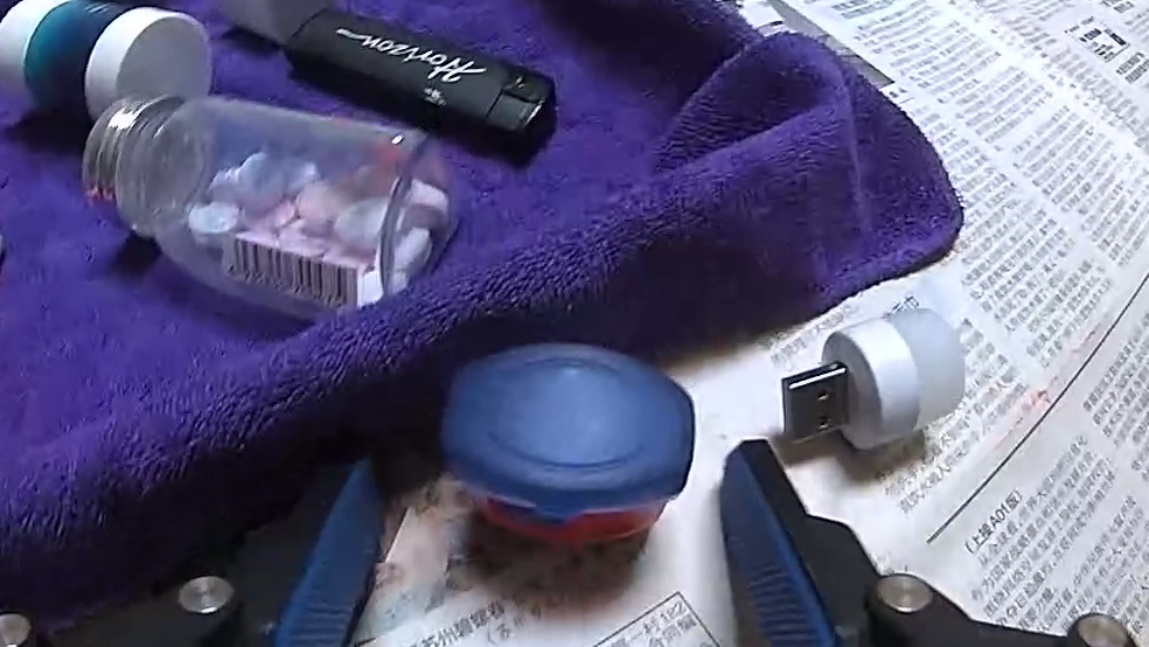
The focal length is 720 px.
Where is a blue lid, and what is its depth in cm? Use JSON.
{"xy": [570, 437], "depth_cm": 9.3}
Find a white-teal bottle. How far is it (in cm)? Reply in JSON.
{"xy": [97, 51], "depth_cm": 14.8}
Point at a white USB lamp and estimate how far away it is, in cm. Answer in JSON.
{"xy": [885, 373], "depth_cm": 11.3}
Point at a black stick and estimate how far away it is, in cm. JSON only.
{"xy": [424, 75], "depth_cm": 17.1}
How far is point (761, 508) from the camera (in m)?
0.098
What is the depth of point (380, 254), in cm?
12.4
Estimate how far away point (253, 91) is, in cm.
18.4
